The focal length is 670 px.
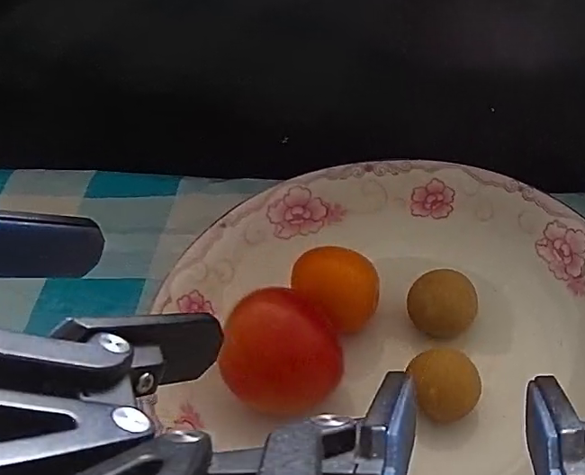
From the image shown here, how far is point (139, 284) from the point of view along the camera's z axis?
290mm

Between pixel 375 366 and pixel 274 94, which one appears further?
pixel 274 94

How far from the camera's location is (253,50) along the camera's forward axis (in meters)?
0.29

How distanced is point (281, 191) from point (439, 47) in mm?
87

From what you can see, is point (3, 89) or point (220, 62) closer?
point (220, 62)

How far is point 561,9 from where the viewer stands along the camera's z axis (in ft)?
0.77

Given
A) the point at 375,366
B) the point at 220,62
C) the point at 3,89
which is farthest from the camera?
the point at 3,89

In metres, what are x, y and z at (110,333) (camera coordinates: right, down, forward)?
(-0.040, 0.020, 0.140)

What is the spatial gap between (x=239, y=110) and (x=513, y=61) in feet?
0.41

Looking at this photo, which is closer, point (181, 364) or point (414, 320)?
point (181, 364)

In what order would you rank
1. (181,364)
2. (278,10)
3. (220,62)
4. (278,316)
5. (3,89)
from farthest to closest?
(3,89) → (220,62) → (278,10) → (278,316) → (181,364)

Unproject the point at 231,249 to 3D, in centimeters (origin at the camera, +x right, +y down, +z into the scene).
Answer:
(-2.4, 0.5, 26.1)

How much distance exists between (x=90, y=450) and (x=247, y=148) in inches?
9.25

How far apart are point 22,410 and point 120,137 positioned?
0.835 ft

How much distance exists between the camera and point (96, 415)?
10.7cm

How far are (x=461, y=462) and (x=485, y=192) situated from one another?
4.38 inches

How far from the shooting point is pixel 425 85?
0.28 meters

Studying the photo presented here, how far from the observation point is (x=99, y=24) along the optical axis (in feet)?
0.99

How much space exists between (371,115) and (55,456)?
228 millimetres

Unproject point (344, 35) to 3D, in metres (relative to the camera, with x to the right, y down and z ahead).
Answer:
(0.019, -0.084, 0.270)

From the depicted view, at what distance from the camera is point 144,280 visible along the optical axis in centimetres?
29.1

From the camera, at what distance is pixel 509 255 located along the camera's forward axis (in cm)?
25.1

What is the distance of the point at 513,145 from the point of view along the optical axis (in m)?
0.28
